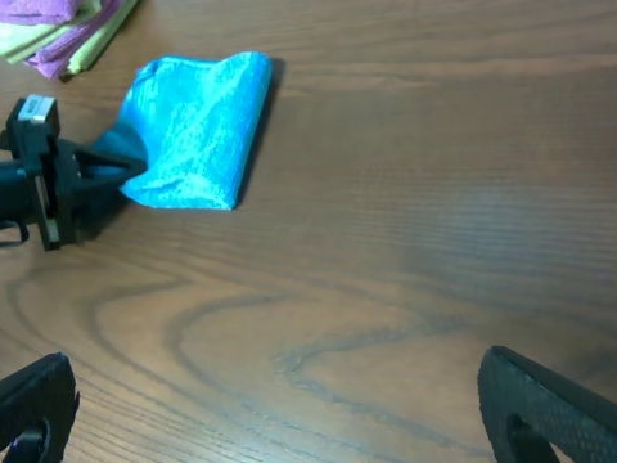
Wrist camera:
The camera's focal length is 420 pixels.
For this image, determine the depth of pixel (112, 86). (Unit: m) Answer in JSON.
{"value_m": 0.472}
In this image, which is closer: pixel (185, 134) or pixel (543, 61)? Answer in JSON.
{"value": "pixel (543, 61)"}
How far does the camera sit from pixel (160, 322)? (Unit: m) Answer in JSON.
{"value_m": 0.311}
